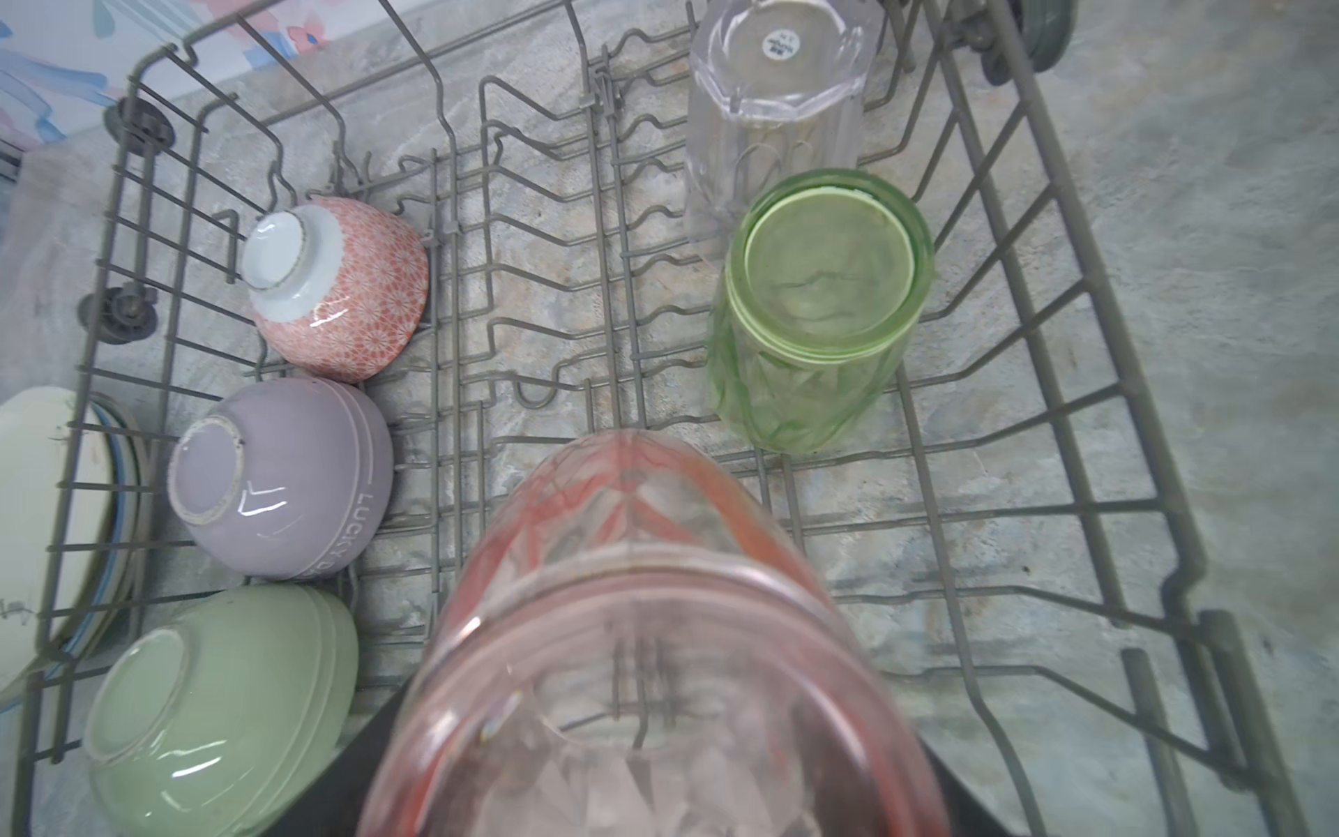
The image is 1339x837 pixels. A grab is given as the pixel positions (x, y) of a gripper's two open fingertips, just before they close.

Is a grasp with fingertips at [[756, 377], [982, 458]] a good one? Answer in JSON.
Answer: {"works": false, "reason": "finger_hits_object"}

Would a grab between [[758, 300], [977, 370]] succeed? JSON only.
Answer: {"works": false, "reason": "finger_hits_object"}

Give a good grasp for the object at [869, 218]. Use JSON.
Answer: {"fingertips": [[694, 315], [929, 377]]}

